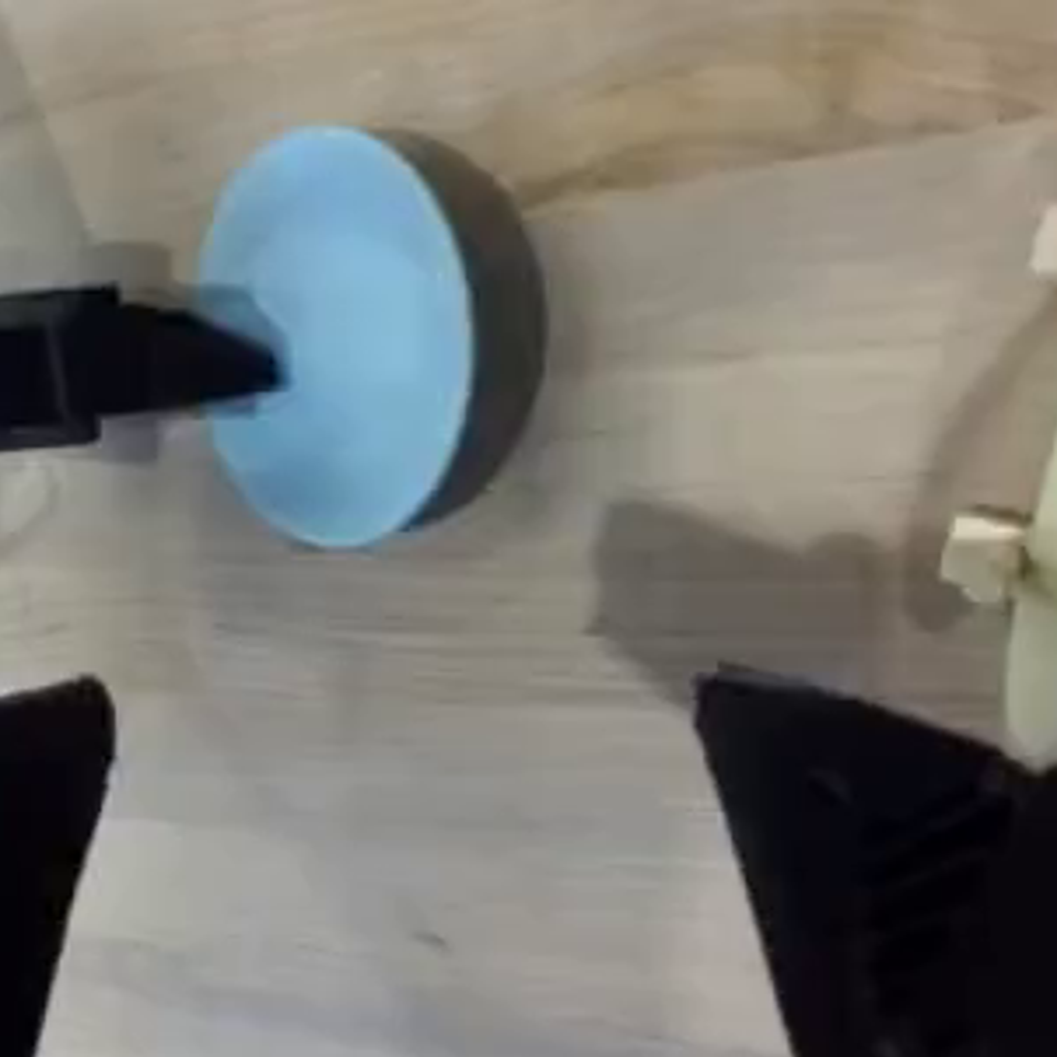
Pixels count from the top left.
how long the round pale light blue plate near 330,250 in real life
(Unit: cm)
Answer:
11.3cm.
